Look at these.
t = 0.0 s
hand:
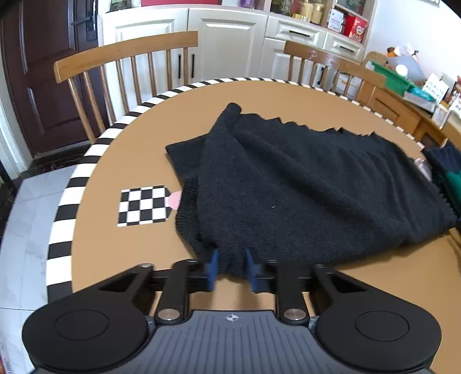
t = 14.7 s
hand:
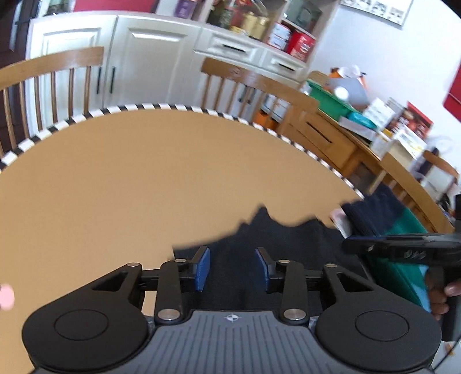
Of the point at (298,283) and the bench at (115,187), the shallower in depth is the point at (298,283).
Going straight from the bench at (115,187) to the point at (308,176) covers 16.1 inches.
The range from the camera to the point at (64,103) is 29.2 inches.
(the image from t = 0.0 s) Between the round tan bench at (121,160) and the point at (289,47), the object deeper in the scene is the point at (289,47).
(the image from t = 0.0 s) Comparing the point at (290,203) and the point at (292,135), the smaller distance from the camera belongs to the point at (290,203).
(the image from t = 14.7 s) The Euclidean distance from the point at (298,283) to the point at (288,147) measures 21.1 inches.
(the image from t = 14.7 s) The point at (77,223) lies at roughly 8.0 inches from the camera.
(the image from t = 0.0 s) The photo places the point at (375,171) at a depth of 9.4 inches.
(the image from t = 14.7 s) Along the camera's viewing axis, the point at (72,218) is 8.0 inches out.
